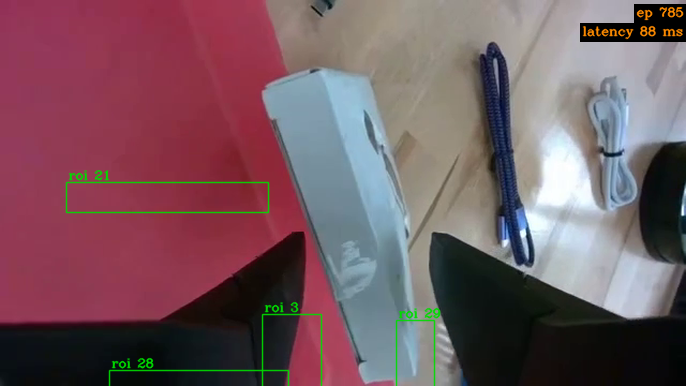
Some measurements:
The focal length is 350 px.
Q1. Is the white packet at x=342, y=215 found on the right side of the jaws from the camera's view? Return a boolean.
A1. false

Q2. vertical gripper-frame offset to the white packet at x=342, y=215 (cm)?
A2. up 2.0

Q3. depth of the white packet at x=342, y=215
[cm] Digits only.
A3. 8.5

